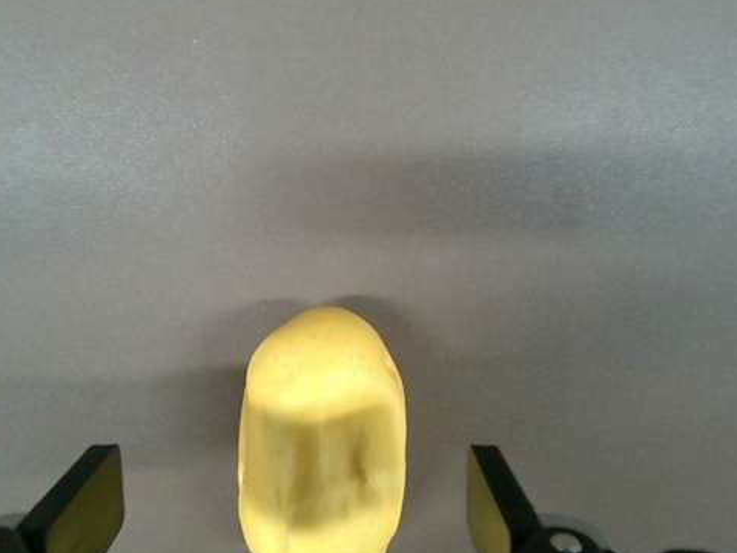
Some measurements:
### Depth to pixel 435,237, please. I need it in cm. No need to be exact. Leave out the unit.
21

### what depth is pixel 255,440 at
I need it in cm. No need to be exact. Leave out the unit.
17

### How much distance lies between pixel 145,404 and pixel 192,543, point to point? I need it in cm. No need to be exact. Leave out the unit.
6

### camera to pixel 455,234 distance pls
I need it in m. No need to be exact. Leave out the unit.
0.21

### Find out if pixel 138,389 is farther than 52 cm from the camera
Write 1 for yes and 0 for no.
0

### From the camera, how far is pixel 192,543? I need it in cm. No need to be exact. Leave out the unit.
22

